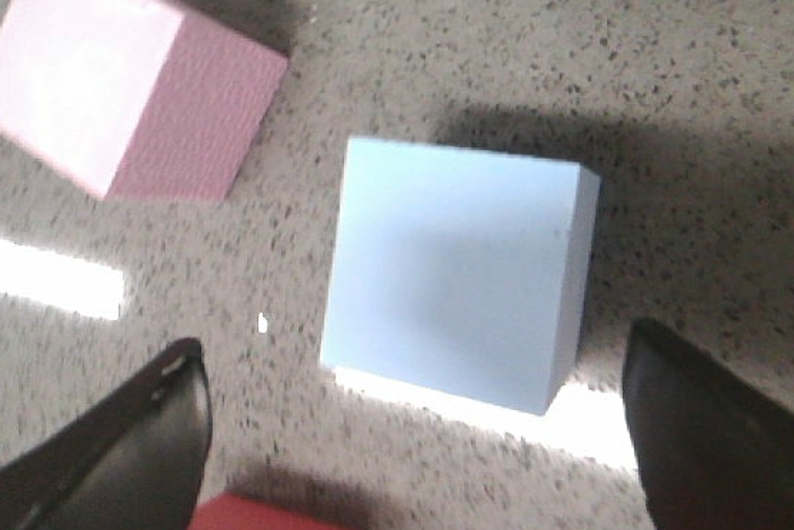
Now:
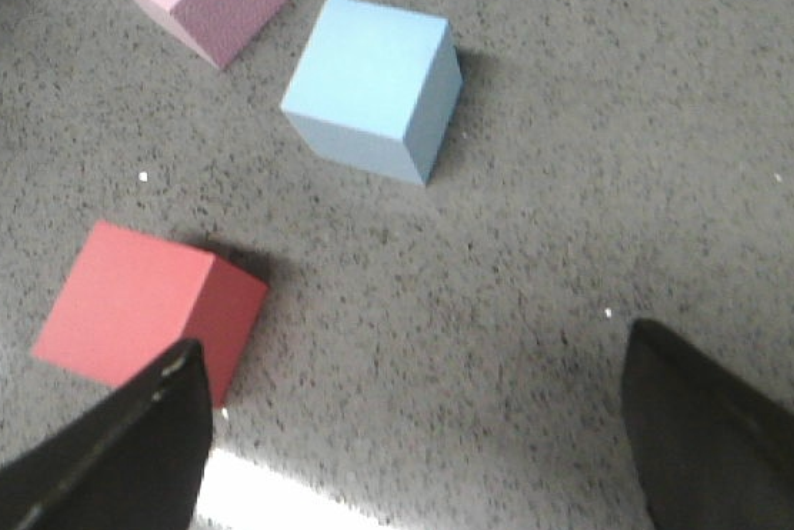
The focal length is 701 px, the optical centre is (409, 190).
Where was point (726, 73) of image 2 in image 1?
out of view
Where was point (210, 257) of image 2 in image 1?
out of view
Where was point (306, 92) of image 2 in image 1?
[354, 338]
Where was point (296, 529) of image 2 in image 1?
out of view
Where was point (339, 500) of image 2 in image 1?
out of view
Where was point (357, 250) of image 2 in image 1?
[489, 482]
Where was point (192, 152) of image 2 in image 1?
[213, 337]
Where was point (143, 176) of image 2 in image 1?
hidden
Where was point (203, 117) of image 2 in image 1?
[215, 281]
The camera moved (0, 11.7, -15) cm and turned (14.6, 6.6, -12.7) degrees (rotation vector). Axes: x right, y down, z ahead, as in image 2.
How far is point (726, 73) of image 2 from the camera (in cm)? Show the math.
Match in image 1: out of view, so can't triangulate
Depth ≈ 34.1 cm
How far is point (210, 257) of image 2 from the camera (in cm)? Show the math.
Match in image 1: out of view, so can't triangulate
Depth ≈ 29.0 cm
